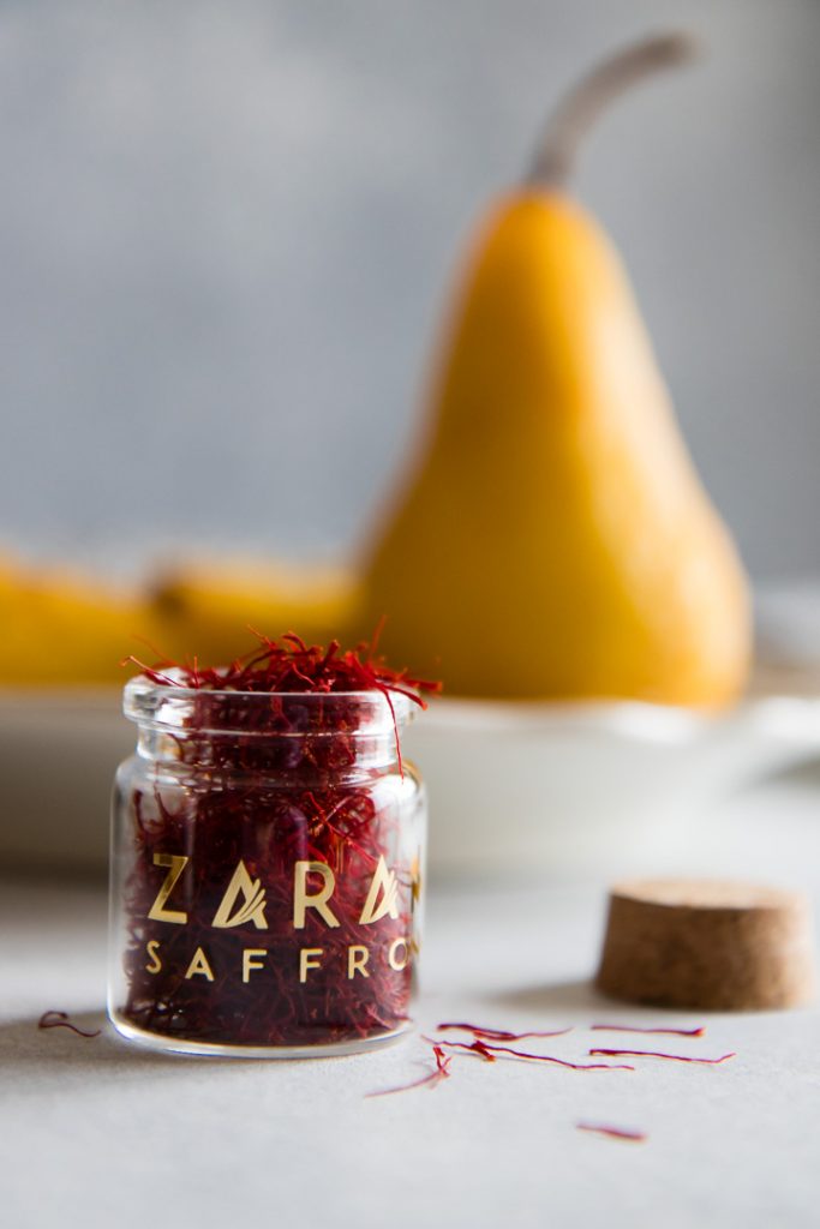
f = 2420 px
> Measure the jar neck at (267, 730) for me, longest side.
3.3cm
> To pick up the loose saffron thread on table at (526, 1055), how wide is it across?
0.1cm
> Edge to edge, how wide is the pile of saffron in jar at (268, 856)?
3.7cm
> What is the longest measurement of the loose saffron thread on table at (526, 1055)?
2.4cm
> I'd like the real length of the jar mouth at (265, 711), please.
3.5cm
> how far away is the pile of saffron in jar at (268, 856) from the yellow pear at (558, 473)
17.6cm
> Which one's further back, the yellow pear at (558, 473) or the pile of saffron in jar at (268, 856)?
the yellow pear
